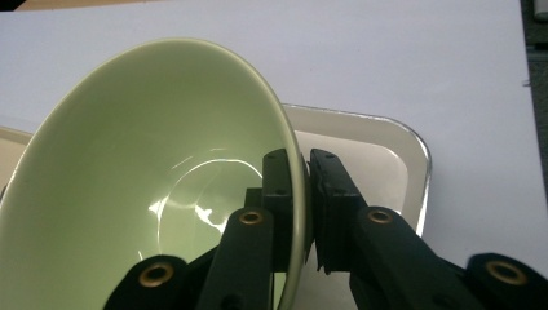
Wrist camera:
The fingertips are 2.3 inches off the work surface.
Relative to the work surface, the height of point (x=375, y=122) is 0.6 inches.
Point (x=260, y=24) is 0.0 inches above the work surface.
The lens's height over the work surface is 6.1 inches.
